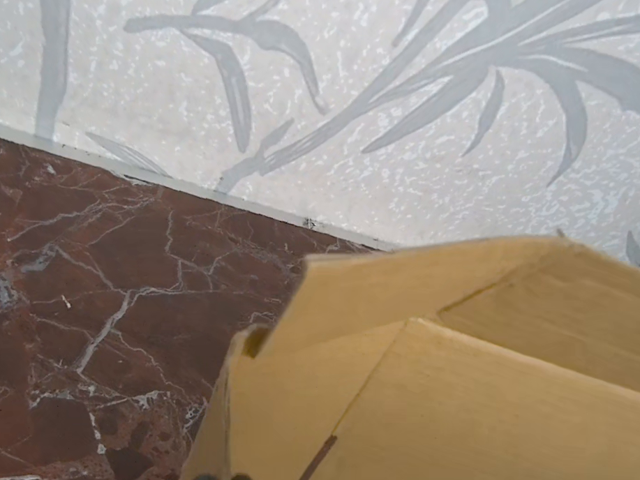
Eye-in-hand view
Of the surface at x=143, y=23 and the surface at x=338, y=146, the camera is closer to the surface at x=143, y=23.
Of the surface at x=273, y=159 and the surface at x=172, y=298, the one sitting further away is the surface at x=273, y=159.
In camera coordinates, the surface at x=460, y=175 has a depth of 59.9 cm.
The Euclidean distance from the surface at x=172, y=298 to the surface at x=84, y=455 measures 14.2 cm.
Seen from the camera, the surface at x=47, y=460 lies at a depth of 27.7 cm.
